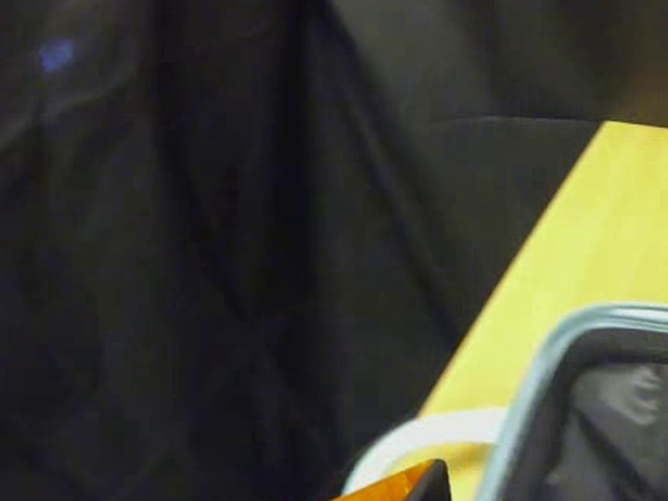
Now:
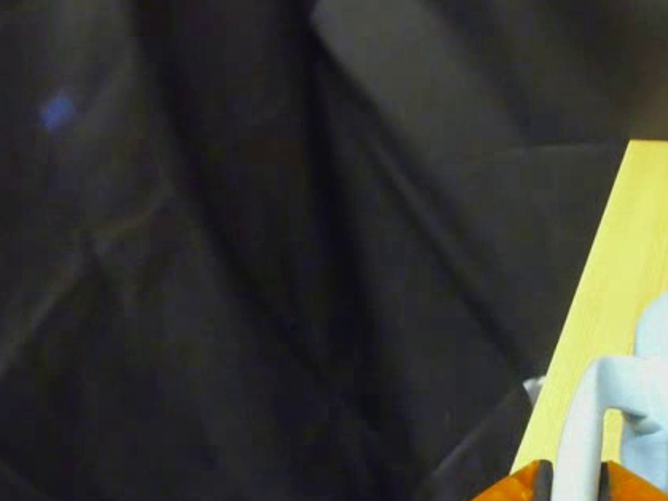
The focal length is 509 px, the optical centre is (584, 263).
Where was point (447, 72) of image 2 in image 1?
[433, 24]
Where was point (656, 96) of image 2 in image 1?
[639, 77]
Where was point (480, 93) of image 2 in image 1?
[461, 48]
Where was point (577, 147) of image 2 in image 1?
[550, 122]
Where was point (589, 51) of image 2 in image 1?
[575, 15]
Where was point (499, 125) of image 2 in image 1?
[474, 84]
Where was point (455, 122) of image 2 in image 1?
[430, 76]
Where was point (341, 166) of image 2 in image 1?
[310, 105]
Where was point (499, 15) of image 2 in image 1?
out of view
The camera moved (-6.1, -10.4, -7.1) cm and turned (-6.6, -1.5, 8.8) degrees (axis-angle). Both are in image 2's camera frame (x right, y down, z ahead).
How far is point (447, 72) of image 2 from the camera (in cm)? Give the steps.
Same point in image 1: (433, 24)
Lens distortion: too large to triangulate
Estimated depth ≈ 62.9 cm
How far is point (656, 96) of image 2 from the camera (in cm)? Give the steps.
Same point in image 1: (639, 77)
Lens distortion: too large to triangulate
Estimated depth ≈ 63.0 cm
